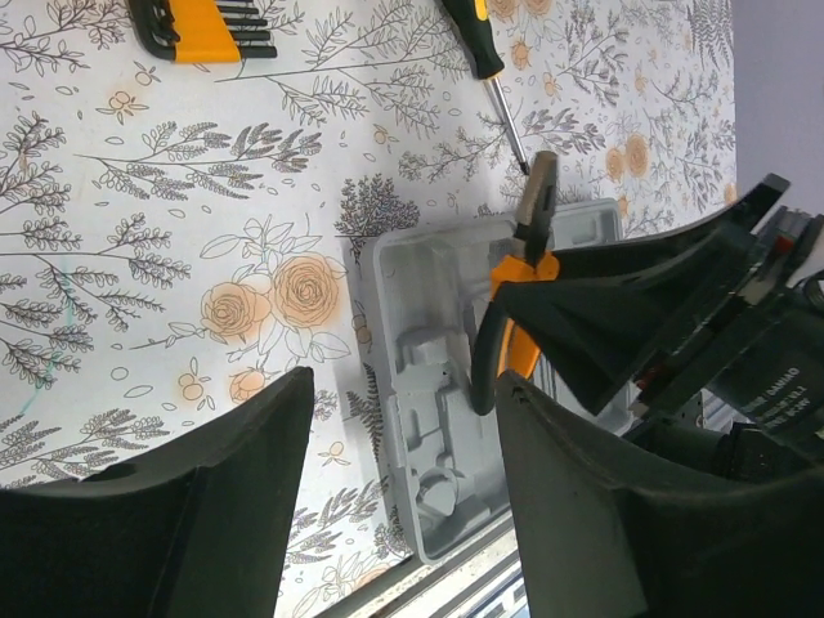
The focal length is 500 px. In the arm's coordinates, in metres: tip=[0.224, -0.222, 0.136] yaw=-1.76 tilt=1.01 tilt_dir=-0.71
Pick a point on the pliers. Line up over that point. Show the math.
Pliers: at (502, 348)
Going straight down, the gripper lands at: (246, 343)
Offset right in the picture ~ 0.133 m
Offset up in the picture ~ -0.007 m
Picture right, in the arm's axes = (cos(yaw), sin(yaw)) = (cos(-1.76), sin(-1.76)) = (-0.188, -0.982)
Picture up, in the arm's axes = (-sin(yaw), cos(yaw)) = (0.982, -0.188)
Move = offset right * picture right + offset up * picture up = 0.133 * (-0.188, -0.982) + (-0.007) * (0.982, -0.188) = (-0.032, -0.129) m
Target = tip + move = (0.224, -0.222) + (-0.032, -0.129) = (0.192, -0.351) m
Length of the move = sqrt((-0.032)**2 + (-0.129)**2) = 0.133 m
Lined up before the move (within 0.02 m)? 0.133 >= 0.02, so no
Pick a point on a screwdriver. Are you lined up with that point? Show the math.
Screwdriver: at (473, 22)
Going straight down, the gripper lands at: (246, 343)
Offset right in the picture ~ 0.133 m
Offset up in the picture ~ 0.191 m
Picture right, in the arm's axes = (cos(yaw), sin(yaw)) = (cos(-1.76), sin(-1.76)) = (-0.188, -0.982)
Picture up, in the arm's axes = (-sin(yaw), cos(yaw)) = (0.982, -0.188)
Move = offset right * picture right + offset up * picture up = 0.133 * (-0.188, -0.982) + 0.191 * (0.982, -0.188) = (0.163, -0.167) m
Target = tip + move = (0.224, -0.222) + (0.163, -0.167) = (0.387, -0.389) m
Length of the move = sqrt(0.163**2 + (-0.167)**2) = 0.233 m
Lined up (within 0.02 m)? 0.233 >= 0.02, so no
